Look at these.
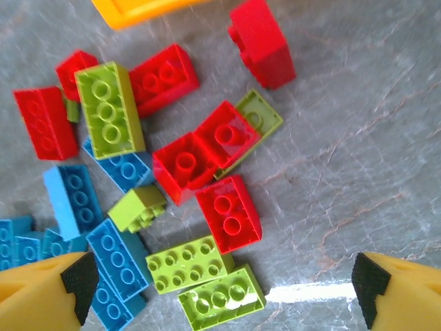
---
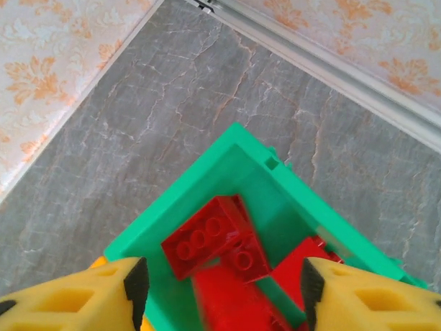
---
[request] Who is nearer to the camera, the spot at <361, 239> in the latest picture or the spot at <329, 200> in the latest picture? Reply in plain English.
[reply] Of the spot at <361, 239> in the latest picture and the spot at <329, 200> in the latest picture, the shallower in depth is the spot at <361, 239> in the latest picture.
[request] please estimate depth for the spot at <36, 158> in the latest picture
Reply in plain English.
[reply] In camera coordinates, the spot at <36, 158> in the latest picture has a depth of 31.6 cm.
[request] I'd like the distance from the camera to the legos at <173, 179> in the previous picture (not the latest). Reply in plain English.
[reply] Seen from the camera, the legos at <173, 179> in the previous picture (not the latest) lies at a depth of 17.0 cm.
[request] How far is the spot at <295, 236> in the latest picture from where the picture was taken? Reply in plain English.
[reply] The spot at <295, 236> in the latest picture has a depth from the camera of 22.1 cm.
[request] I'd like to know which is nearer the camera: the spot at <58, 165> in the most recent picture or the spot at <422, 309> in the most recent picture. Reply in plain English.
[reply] When the spot at <58, 165> in the most recent picture and the spot at <422, 309> in the most recent picture are compared by distance to the camera, the closer is the spot at <422, 309> in the most recent picture.
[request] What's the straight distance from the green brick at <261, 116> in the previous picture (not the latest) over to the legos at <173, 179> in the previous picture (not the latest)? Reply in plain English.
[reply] The vector from the green brick at <261, 116> in the previous picture (not the latest) to the legos at <173, 179> in the previous picture (not the latest) has a length of 7.6 cm.
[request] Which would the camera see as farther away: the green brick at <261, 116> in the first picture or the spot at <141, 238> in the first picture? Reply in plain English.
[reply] Of the green brick at <261, 116> in the first picture and the spot at <141, 238> in the first picture, the one sitting further away is the spot at <141, 238> in the first picture.
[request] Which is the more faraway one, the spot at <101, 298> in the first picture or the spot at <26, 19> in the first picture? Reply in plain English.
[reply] From the camera's viewpoint, the farther of the spot at <101, 298> in the first picture and the spot at <26, 19> in the first picture is the spot at <26, 19> in the first picture.
